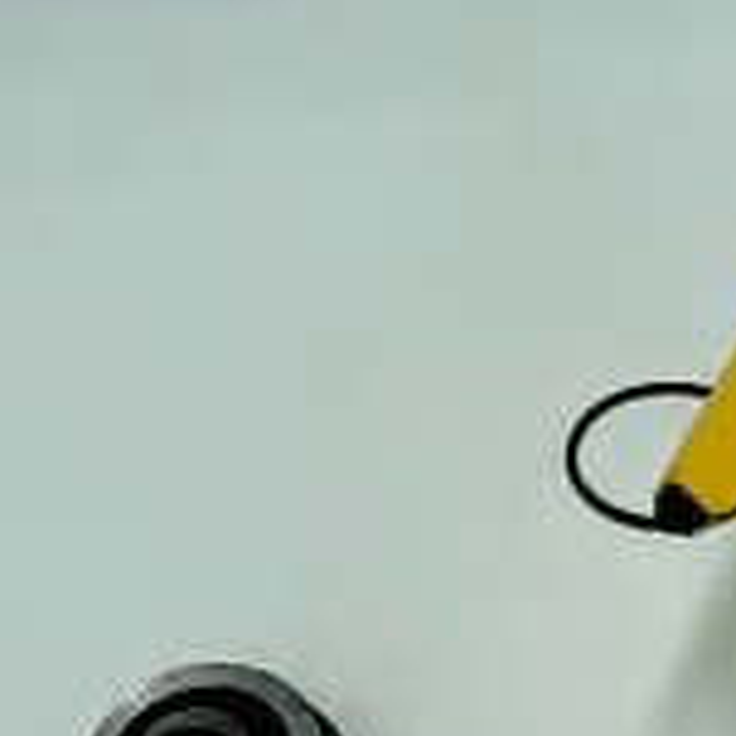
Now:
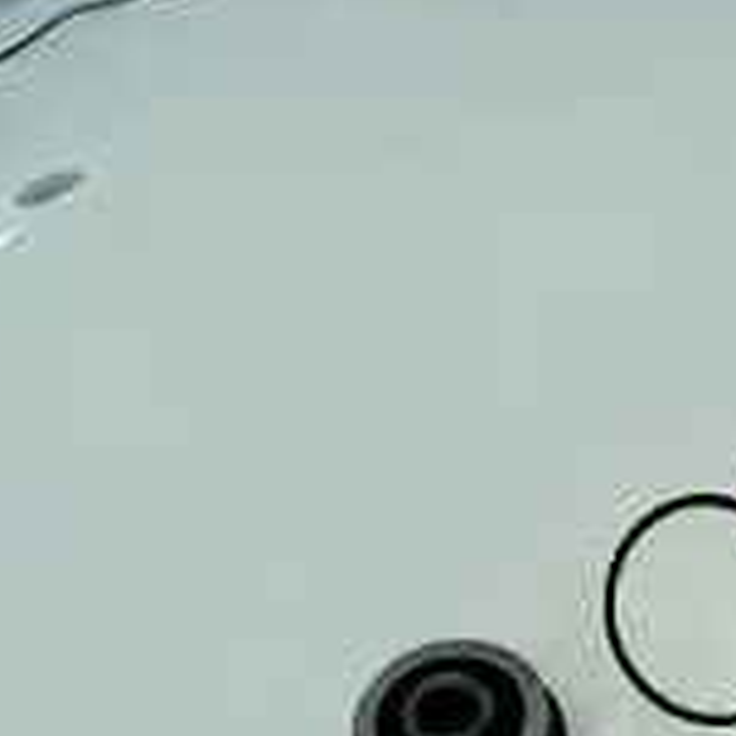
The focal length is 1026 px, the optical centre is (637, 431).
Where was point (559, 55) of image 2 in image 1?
[326, 18]
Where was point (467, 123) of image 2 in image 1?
[225, 93]
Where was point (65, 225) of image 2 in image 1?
out of view
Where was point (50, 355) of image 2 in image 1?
out of view
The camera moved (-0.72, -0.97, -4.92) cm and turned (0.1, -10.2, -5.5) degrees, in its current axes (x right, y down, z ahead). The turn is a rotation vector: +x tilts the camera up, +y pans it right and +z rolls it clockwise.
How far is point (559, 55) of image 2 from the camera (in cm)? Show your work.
Match in image 1: (326, 18)
Lens distortion: too large to triangulate
Estimated depth ≈ 53.4 cm
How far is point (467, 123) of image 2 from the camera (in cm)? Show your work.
Match in image 1: (225, 93)
Lens distortion: too large to triangulate
Estimated depth ≈ 47.1 cm
